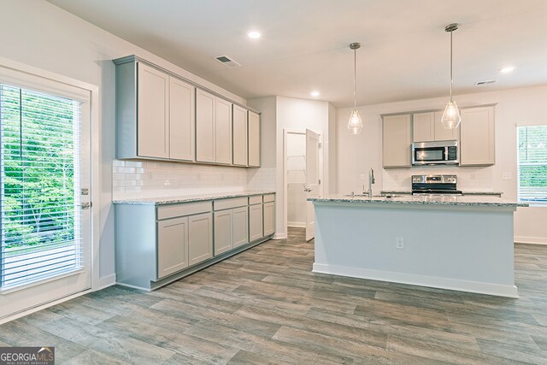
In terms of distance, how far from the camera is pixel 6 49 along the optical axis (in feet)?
7.66

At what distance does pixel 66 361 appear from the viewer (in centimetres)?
184

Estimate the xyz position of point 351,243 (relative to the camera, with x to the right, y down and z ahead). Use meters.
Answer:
(0.93, 0.73, 3.46)

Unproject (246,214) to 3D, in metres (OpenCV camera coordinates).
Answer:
(-0.43, 0.50, 4.61)

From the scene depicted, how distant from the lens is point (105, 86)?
10.2 ft

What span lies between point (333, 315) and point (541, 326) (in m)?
1.57

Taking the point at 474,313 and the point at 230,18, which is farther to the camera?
the point at 230,18

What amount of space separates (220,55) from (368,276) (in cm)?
331

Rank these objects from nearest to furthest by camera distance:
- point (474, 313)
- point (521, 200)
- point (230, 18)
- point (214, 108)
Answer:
point (474, 313) < point (230, 18) < point (214, 108) < point (521, 200)

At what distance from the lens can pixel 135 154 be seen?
10.1 ft

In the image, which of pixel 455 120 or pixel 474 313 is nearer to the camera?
pixel 474 313

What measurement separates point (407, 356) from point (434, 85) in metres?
4.63

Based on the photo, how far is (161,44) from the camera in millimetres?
3461

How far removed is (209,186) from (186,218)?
55.8 inches

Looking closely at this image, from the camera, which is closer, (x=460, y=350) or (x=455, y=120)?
(x=460, y=350)

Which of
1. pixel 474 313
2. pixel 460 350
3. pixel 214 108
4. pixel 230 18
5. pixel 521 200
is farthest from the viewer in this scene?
pixel 521 200

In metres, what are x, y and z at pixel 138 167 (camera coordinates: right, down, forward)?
(-1.62, -0.18, 3.47)

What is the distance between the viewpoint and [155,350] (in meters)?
1.95

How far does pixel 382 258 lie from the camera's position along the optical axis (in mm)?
3314

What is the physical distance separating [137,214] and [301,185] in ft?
15.1

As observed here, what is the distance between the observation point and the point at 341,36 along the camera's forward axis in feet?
10.8

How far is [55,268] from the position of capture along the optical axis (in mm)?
2650

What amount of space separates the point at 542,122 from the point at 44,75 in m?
7.16
